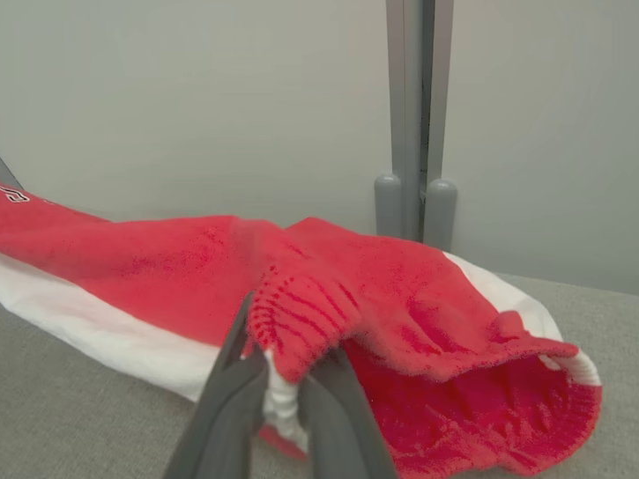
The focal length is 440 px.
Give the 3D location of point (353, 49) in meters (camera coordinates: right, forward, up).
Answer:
(0.039, 0.522, 0.220)

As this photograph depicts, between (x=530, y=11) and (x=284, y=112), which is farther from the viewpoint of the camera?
(x=284, y=112)

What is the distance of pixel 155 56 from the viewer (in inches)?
24.86

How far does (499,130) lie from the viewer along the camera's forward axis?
0.52 metres

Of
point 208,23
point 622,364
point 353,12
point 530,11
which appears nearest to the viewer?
point 622,364

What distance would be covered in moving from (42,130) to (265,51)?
1.922 feet

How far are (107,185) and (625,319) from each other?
2.996 ft

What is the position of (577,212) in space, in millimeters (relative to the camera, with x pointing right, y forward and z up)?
(306, 551, 31)

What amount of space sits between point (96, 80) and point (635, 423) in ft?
2.64

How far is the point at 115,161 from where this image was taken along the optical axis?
0.84m

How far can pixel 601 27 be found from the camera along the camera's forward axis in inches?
16.65

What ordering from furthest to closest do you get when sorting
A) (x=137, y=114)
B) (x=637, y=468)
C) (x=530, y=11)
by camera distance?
(x=137, y=114) > (x=530, y=11) > (x=637, y=468)

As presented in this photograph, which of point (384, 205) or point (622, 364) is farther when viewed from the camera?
point (384, 205)

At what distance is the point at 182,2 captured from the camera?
21.94 inches

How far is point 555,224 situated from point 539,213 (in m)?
0.03

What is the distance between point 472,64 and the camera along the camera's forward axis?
0.49 m

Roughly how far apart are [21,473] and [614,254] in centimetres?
64.4

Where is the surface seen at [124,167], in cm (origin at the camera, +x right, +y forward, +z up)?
(-38.7, 83.6, 14.3)

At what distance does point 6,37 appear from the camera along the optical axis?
71.8 cm

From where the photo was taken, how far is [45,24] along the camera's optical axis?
2.183ft

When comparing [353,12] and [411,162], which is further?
[411,162]

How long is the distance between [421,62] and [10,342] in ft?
1.63

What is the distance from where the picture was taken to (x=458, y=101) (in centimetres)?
51.8
